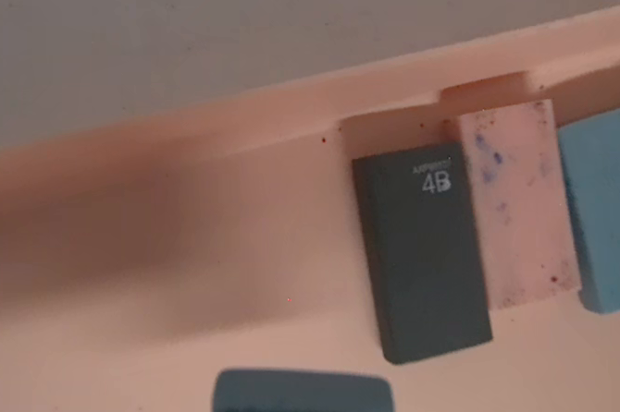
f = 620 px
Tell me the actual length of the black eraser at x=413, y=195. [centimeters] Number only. 4.4
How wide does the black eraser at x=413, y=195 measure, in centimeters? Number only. 2.6
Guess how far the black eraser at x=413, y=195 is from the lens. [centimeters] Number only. 14.1
